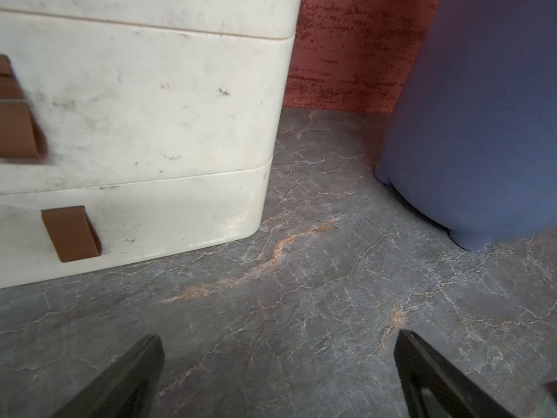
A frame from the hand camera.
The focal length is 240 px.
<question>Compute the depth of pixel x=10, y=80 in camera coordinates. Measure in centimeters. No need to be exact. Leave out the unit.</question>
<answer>9</answer>
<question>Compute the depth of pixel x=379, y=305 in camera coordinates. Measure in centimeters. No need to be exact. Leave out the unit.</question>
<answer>21</answer>
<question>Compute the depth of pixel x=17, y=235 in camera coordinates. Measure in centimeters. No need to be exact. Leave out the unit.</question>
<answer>14</answer>
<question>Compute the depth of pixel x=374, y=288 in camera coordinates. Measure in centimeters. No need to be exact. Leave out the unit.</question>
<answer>22</answer>
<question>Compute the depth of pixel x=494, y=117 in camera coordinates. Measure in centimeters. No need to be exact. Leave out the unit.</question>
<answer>19</answer>
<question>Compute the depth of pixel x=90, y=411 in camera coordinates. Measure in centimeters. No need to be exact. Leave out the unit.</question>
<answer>6</answer>
